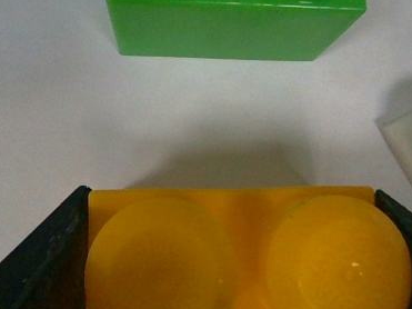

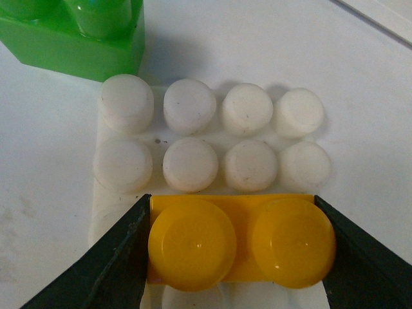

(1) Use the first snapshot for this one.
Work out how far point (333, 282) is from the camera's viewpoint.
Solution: roughly 7.5 cm
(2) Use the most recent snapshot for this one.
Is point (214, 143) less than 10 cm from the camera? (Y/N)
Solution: N
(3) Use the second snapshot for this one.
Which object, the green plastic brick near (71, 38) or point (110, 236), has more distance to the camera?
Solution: the green plastic brick near (71, 38)
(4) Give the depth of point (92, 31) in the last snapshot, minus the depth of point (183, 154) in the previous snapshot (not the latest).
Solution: -3.6 cm
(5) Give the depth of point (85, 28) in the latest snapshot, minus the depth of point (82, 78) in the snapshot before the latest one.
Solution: -3.7 cm
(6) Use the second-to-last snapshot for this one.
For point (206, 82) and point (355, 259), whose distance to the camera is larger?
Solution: point (206, 82)
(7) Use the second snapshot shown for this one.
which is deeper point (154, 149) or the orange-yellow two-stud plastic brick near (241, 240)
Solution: point (154, 149)
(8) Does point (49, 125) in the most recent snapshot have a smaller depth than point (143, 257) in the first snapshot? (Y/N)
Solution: N
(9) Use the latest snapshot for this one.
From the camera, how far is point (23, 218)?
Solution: roughly 11.7 cm
